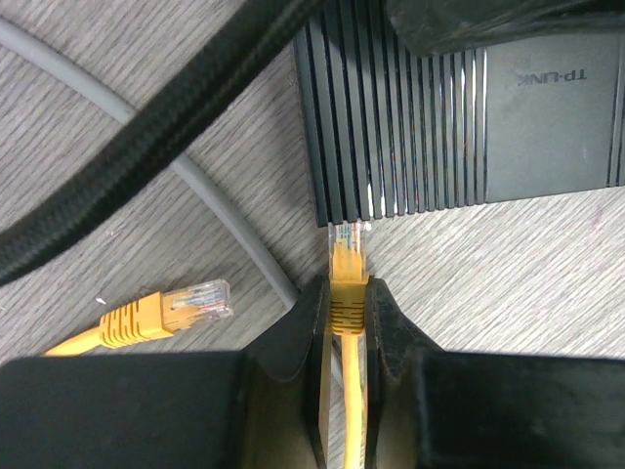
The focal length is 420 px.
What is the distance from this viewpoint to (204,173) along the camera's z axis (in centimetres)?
13.9

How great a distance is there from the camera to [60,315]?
5.97 inches

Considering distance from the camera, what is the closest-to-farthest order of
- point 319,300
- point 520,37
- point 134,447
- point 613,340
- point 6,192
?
1. point 134,447
2. point 520,37
3. point 319,300
4. point 6,192
5. point 613,340

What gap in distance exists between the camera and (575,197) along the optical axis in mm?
147

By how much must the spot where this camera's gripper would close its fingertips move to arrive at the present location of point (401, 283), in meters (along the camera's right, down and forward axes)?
(0.022, -0.001, 0.005)

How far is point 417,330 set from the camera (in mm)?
93

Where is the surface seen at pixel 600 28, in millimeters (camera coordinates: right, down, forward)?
(46, -33, 63)

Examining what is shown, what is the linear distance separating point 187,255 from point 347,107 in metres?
0.074

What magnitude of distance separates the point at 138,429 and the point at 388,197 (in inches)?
3.76

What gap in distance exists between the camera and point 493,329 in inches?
6.34

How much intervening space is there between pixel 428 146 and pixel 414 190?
0.51 inches

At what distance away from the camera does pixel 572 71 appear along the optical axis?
0.108 m

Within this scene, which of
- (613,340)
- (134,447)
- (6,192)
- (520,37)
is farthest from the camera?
(613,340)

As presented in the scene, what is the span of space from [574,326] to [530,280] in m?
0.031

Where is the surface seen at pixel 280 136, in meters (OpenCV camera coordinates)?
(-0.010, -0.031, 0.137)

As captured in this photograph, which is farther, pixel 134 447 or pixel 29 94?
pixel 29 94

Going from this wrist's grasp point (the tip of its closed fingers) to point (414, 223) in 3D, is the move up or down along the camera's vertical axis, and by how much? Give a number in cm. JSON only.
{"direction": "up", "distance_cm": 2.3}

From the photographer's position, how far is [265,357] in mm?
80

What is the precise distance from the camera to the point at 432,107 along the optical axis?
0.368ft

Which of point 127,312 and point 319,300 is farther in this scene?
point 127,312

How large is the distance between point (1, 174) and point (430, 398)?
0.151 m

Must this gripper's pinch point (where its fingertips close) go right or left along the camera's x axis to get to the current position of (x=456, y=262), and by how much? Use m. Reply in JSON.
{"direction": "right", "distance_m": 0.042}

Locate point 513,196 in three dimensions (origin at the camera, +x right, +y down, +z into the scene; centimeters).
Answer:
(5.9, -1.1, 11.8)

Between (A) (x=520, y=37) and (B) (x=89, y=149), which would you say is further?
(B) (x=89, y=149)

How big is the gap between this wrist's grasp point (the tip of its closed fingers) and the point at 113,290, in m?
0.078

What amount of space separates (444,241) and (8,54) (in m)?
0.147

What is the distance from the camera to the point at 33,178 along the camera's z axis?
138mm
